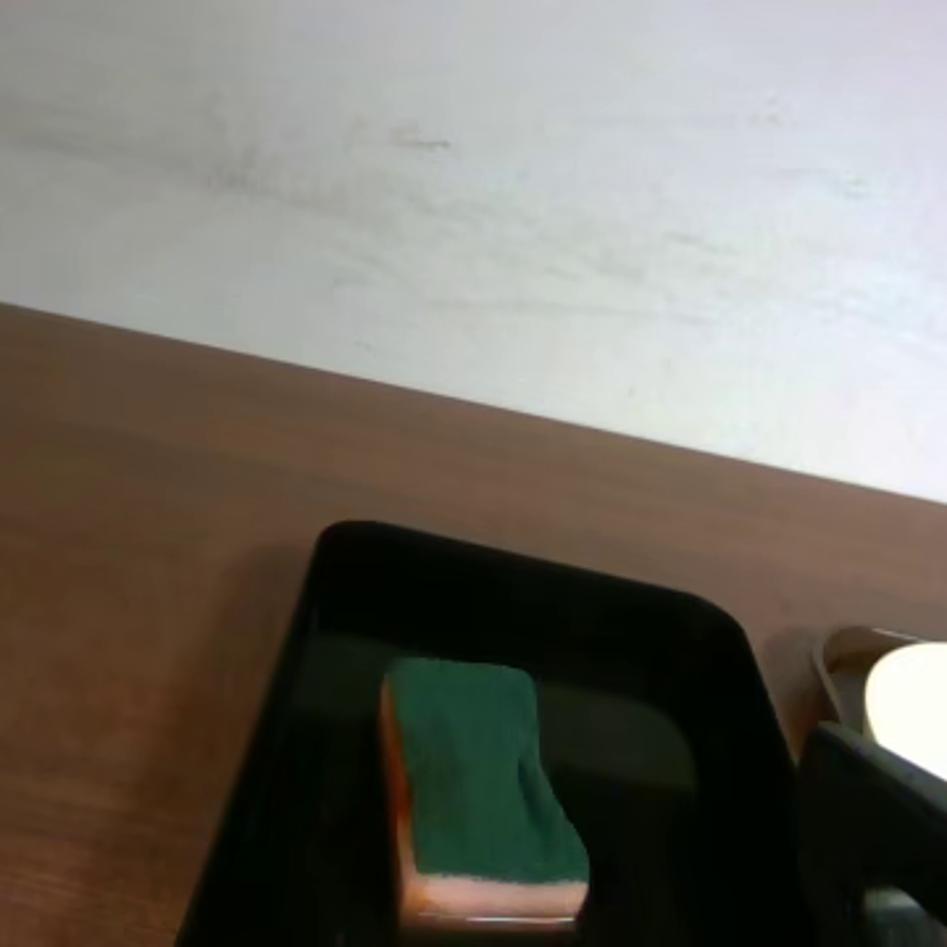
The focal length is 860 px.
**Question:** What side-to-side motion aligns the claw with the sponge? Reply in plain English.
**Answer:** I'd say 1.4 inches to the right.

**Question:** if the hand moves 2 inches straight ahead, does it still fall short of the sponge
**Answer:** yes

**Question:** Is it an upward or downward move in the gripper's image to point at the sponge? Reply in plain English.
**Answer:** The gripper should go down.

